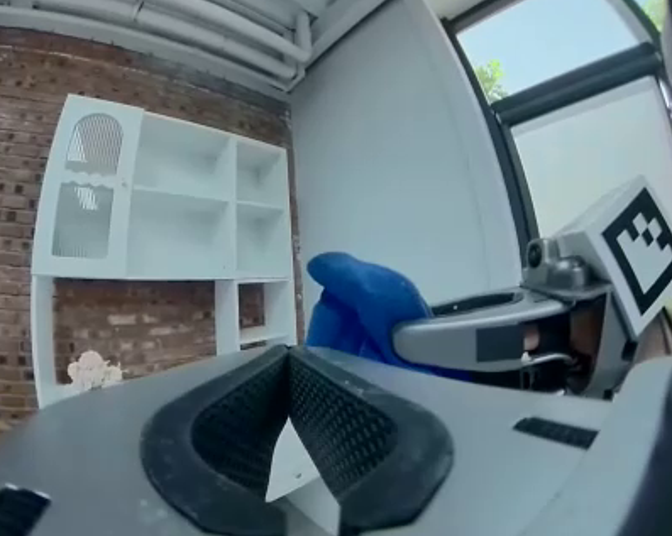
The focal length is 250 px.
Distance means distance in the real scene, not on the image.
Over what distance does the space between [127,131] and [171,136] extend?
0.242 metres

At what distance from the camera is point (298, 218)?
1.639 metres

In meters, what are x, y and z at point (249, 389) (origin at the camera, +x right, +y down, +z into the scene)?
(-0.028, 0.044, 0.084)

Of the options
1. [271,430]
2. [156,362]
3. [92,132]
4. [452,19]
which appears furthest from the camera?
[452,19]

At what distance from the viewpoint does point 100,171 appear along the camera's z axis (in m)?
0.577

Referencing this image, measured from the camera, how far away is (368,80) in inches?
48.98

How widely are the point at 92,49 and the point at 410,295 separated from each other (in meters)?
1.803

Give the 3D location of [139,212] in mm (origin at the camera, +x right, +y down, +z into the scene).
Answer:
(-833, -219, 867)

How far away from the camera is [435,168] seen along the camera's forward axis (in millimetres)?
1068

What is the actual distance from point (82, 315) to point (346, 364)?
1.217m

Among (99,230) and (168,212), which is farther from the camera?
(168,212)

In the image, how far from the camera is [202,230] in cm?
108.4

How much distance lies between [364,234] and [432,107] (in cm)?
70.0

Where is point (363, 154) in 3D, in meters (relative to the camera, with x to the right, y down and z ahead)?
(0.162, -0.605, 1.304)

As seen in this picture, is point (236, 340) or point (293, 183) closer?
point (236, 340)

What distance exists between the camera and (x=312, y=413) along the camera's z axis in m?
0.096

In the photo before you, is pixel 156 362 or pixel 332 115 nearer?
pixel 156 362

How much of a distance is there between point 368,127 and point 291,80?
657 millimetres

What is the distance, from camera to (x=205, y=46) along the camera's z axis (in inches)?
38.00

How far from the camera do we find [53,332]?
643 millimetres

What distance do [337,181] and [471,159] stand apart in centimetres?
73.3

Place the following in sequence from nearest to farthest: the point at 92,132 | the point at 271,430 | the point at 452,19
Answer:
1. the point at 271,430
2. the point at 92,132
3. the point at 452,19

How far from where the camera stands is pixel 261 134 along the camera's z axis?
1.465 metres
